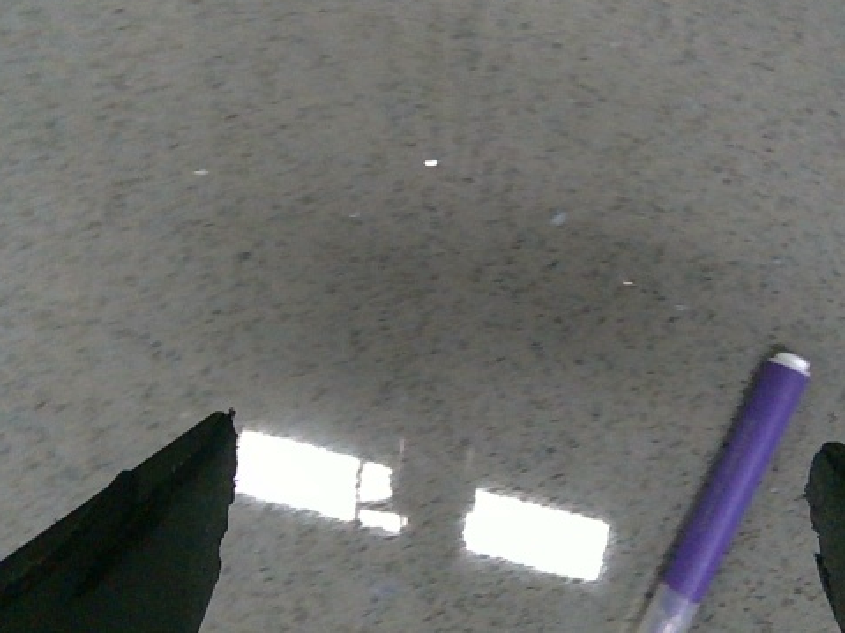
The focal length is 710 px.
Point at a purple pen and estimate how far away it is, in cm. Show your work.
Pixel: (784, 376)
Edges: (695, 511), (734, 530)
Apparent size = √((734 - 695)² + (530 - 511)²) = 43 px
True size ≈ 1.5 cm
Depth = focal length · true size / apparent size = 710 · 1.5 / 43 = 24.8 cm
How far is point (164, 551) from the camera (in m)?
0.078
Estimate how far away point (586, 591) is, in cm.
26.4
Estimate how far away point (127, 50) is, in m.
0.278
